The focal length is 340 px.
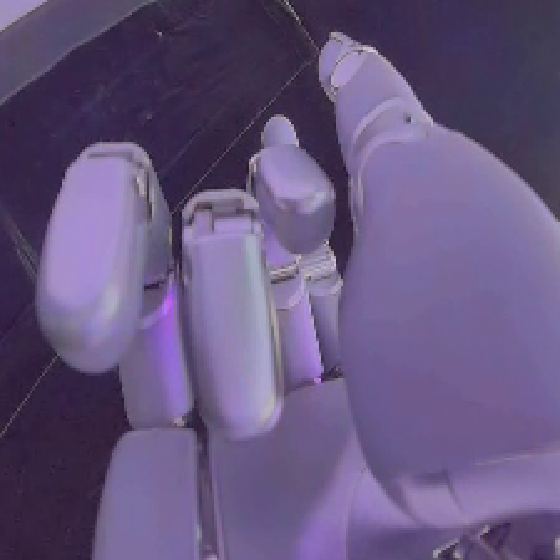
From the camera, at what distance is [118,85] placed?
69.0 centimetres

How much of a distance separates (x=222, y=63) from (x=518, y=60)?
864 millimetres

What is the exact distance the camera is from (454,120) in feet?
2.865

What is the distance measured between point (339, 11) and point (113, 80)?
2.114 ft

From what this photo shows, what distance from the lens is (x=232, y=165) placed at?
0.804 meters

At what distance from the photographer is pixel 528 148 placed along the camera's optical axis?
825mm

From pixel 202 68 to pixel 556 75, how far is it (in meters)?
1.036

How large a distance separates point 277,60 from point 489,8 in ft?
2.096

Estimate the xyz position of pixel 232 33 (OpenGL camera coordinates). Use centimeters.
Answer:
(-15.2, 50.8, -80.3)

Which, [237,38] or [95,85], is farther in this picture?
[237,38]

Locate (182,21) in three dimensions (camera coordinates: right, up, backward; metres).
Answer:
(-0.277, 0.497, -0.746)

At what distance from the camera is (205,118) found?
77.7 centimetres

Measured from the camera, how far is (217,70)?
2.586ft

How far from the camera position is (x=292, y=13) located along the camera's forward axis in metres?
0.872

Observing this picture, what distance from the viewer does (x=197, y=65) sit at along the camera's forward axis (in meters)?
0.766

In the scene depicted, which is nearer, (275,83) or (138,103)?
(138,103)

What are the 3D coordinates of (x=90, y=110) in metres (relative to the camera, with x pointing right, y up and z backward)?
(-0.434, 0.264, -0.667)

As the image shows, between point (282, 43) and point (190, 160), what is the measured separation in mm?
390

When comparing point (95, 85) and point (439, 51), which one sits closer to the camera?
point (95, 85)

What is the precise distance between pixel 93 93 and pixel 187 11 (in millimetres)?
295

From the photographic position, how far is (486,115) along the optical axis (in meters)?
0.838
